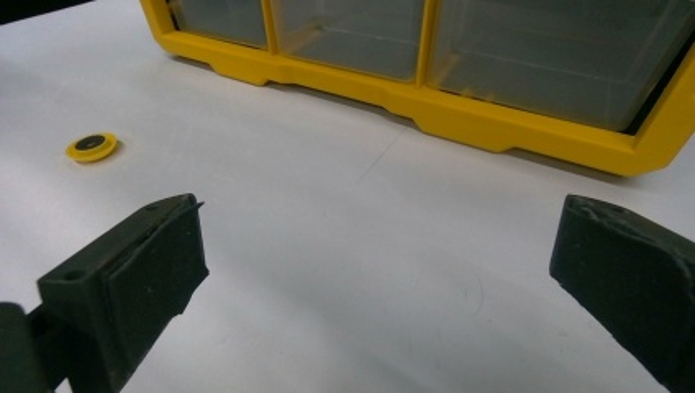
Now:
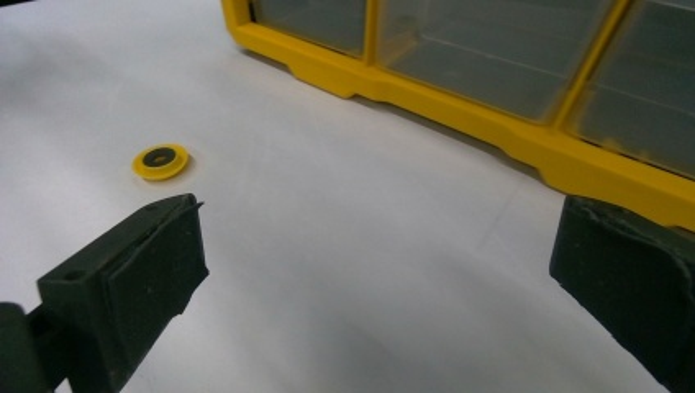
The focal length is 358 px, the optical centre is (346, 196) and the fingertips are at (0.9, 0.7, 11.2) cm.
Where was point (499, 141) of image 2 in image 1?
[381, 101]
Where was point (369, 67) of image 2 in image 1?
[275, 56]
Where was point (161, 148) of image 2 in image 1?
[93, 136]
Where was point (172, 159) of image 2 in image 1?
[102, 143]
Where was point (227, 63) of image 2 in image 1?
[156, 68]
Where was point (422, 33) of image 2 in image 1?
[324, 26]
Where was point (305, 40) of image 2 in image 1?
[222, 40]
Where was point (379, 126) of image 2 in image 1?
[288, 104]
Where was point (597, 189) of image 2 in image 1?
[460, 129]
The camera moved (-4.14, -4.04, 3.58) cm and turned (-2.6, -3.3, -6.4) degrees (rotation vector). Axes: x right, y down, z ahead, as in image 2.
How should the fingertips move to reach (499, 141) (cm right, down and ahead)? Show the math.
In image 1: (381, 101)
Lens distortion: small
With the camera's turn undone = (381, 101) rotated by (2.6, 3.3, 6.4) degrees = (414, 88)
Shift in x = 414 - 499 = -85 px
Pixels from centre = 414 - 346 = 68 px
Depth = (focal length * move right - pixels from centre * move ahead) / shift = (358 * (-4.14) - 68 * 3.58) / (-85) = (-1482.12 - 243.44) / (-85) = -1725.56 / (-85) = 20.3 cm
Right of the camera = (x - centre x) * depth / focal length = (499 - 346) * 20.3 / 358 = 8.7 cm
Down from the camera = (y - centre y) * depth / focal length = (141 - 196) * 20.3 / 358 = -3.1 cm
Offset = (right, down, depth) - fingertips = (8.7, -3.1, 20.3) - (0.9, 0.7, 11.2) = (7.8, -3.8, 9.1) cm
Would closing now pinch that exact spot? no
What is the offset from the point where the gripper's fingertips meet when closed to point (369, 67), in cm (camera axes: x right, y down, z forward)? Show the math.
In image 1: (275, 56)
Lens distortion: small
With the camera's turn undone = (275, 56) rotated by (2.6, 3.3, 6.4) degrees = (312, 32)
Shift in x = 312 - 369 = -57 px
Pixels from centre = 312 - 346 = -34 px
Depth = (focal length * move right - pixels from centre * move ahead) / shift = (358 * (-4.14) - (-34) * 3.58) / (-57) = (-1482.12 - (-121.72)) / (-57) = -1360.4 / (-57) = 23.9 cm
Right of the camera = (x - centre x) * depth / focal length = (369 - 346) * 23.9 / 358 = 1.5 cm
Down from the camera = (y - centre y) * depth / focal length = (67 - 196) * 23.9 / 358 = -8.6 cm
Offset = (right, down, depth) - fingertips = (1.5, -8.6, 23.9) - (0.9, 0.7, 11.2) = (0.6, -9.3, 12.7) cm
Would closing now pinch that exact spot? no
